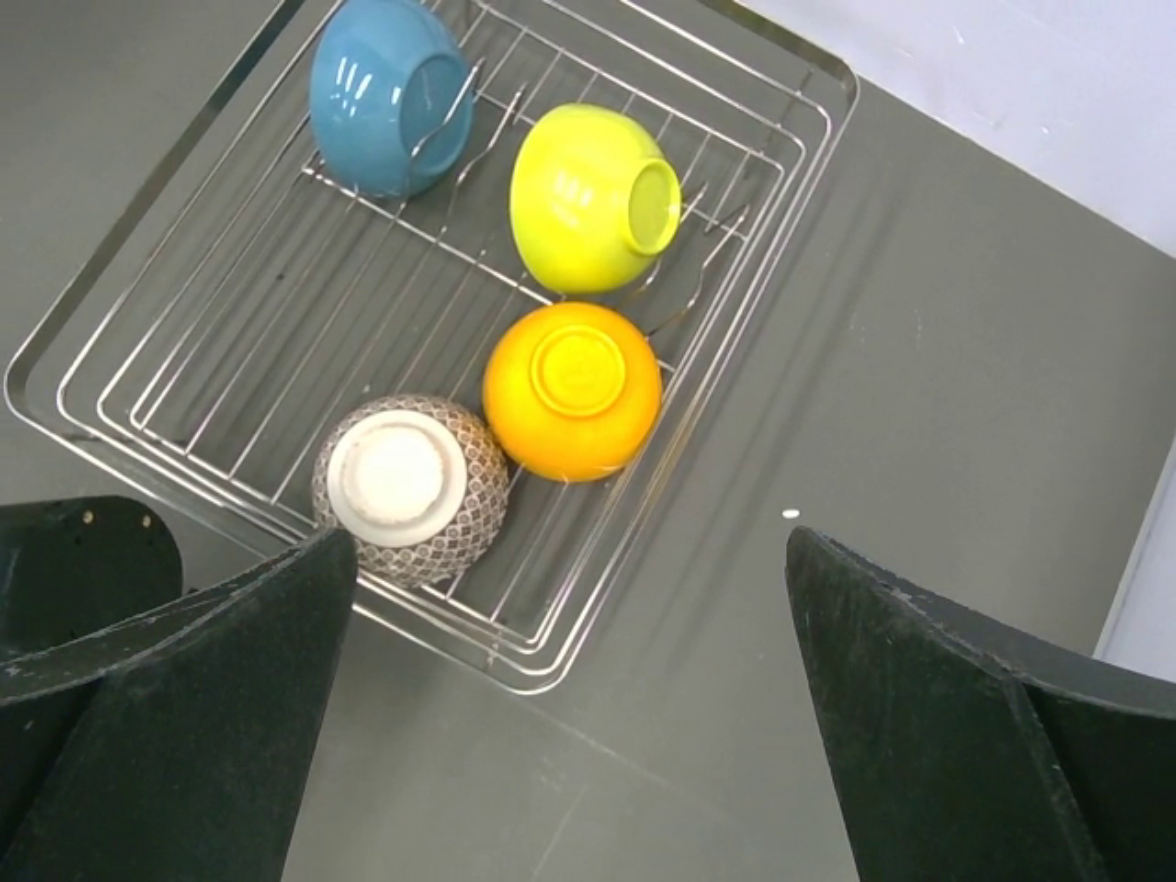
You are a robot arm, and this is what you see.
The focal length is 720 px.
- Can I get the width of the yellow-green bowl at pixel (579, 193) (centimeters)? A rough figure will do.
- 10 cm
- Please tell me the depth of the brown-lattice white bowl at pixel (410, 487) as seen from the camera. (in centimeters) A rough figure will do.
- 38 cm
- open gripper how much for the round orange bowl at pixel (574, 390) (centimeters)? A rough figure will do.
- 10 cm
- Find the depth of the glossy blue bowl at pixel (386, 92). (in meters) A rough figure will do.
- 0.40 m
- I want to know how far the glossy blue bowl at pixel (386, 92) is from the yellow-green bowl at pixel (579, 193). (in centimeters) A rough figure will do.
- 12 cm
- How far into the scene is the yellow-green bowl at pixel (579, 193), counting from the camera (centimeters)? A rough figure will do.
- 39 cm
